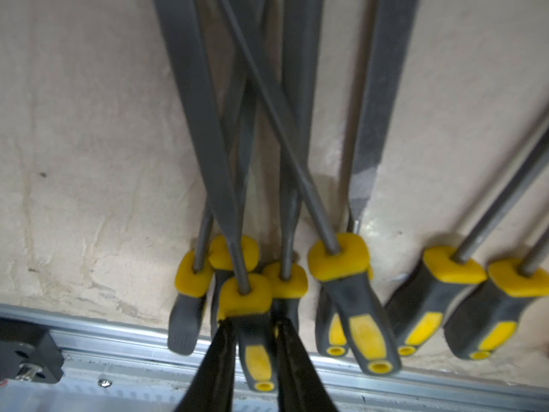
> Which sits closer to the camera, the point at (x=4, y=322) or the point at (x=75, y=244), in this frame?
point at (x=75, y=244)
> From the camera, how far is the point at (x=331, y=346)? Answer in cm. A rough figure will do. Number only.
10
> Distance of the point at (x=421, y=350) from the lens? Answer in cm. A rough figure will do. Number only.
14
> Let me know the depth of the point at (x=353, y=131). Answer in cm. A rough figure will do. Number only.
6
> Compute the norm of the vector from the point at (x=353, y=131) to the point at (x=4, y=322). Answer in cm. A rough figure will do. Number only.
19
> Let me check the distance from the point at (x=421, y=350) to the point at (x=331, y=346). Answer in cm. A rough figure will do. Number only.
8
> Seen from the camera, which is farther off, the point at (x=532, y=373) or the point at (x=483, y=145)?
point at (x=532, y=373)
> How far are the point at (x=532, y=373) and the point at (x=75, y=244) from each other? Answer in cm. A rough figure will do. Number only.
27
